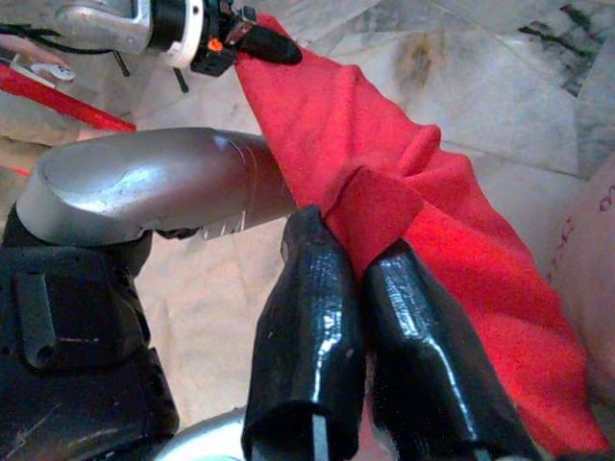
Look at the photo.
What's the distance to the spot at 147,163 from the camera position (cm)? 26.4
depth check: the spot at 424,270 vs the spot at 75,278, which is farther spot at 75,278
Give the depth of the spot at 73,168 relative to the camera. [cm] 24.4
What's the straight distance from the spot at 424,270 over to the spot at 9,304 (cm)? 20.6
